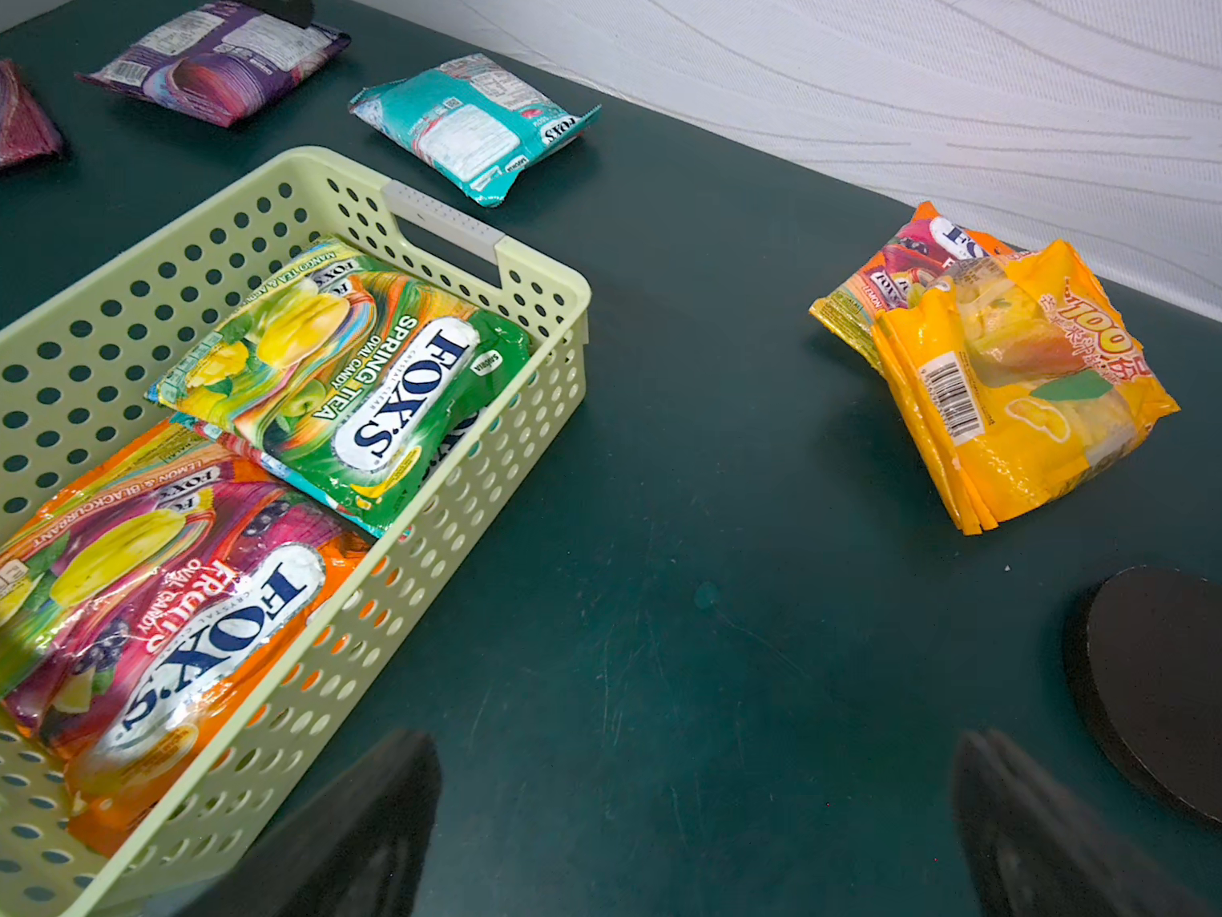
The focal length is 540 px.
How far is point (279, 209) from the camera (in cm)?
32.2
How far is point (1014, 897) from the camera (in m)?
0.075
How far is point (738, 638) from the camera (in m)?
0.296
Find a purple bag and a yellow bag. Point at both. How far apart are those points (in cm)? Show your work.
Purple bag: pixel (223, 58), depth ≈ 45.6 cm
Yellow bag: pixel (1030, 396), depth ≈ 31.7 cm
Gap in the image plane ≈ 65.9 cm
Depth gap = 45.6 - 31.7 = 13.9 cm
Total distance = √(gap in the image plane² + depth gap²) = √(65.9² + 13.9²) = 67.3 cm
